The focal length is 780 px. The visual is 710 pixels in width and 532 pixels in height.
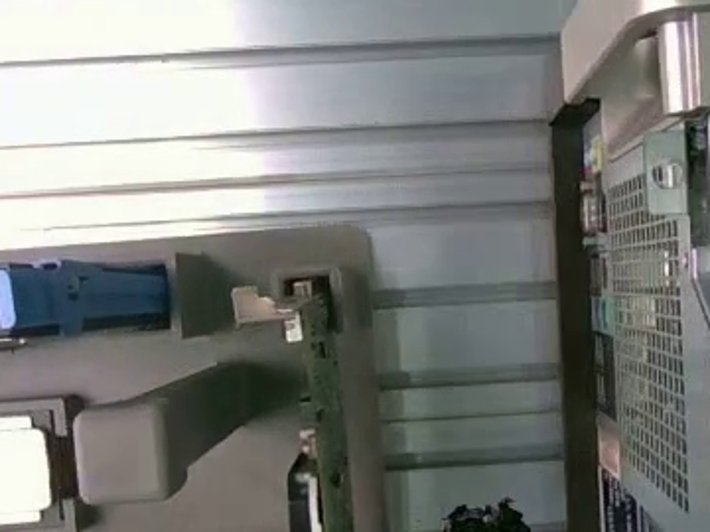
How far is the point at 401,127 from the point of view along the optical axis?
1.241 ft

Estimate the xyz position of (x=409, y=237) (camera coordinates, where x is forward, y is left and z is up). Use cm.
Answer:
(37.7, -2.7, 1.4)

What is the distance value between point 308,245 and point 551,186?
120 mm

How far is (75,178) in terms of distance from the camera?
1.293ft

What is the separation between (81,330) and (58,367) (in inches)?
5.15

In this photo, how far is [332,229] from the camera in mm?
377

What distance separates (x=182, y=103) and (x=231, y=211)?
0.06 m

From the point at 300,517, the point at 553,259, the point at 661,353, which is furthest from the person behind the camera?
the point at 553,259

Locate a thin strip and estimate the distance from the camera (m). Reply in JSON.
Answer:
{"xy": [312, 438], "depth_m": 0.295}

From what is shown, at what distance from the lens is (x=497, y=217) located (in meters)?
0.37

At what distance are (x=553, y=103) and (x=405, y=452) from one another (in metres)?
0.18

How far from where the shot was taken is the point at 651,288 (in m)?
0.26

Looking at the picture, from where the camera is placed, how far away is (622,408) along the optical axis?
0.30m

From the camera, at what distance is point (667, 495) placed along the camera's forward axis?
0.810 ft

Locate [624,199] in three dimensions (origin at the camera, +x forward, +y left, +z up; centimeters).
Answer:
(28.7, -10.2, 2.5)

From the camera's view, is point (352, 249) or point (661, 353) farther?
point (352, 249)

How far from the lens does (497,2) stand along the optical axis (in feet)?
1.22

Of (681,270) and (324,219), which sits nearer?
(681,270)
